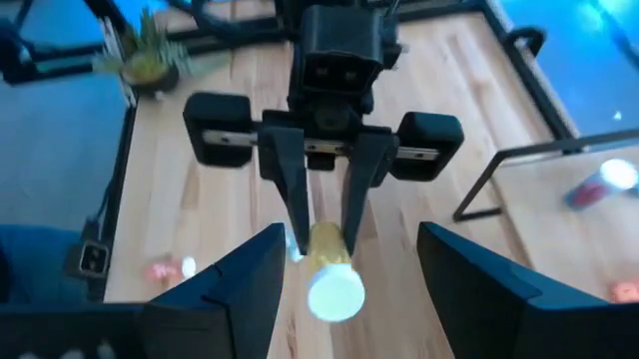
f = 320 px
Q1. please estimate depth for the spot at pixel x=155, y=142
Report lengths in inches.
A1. 23.0 inches.

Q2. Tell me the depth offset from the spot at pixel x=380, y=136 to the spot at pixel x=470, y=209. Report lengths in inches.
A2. 11.2 inches.

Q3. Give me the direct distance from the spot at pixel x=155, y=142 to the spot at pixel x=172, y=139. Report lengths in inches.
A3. 1.3 inches.

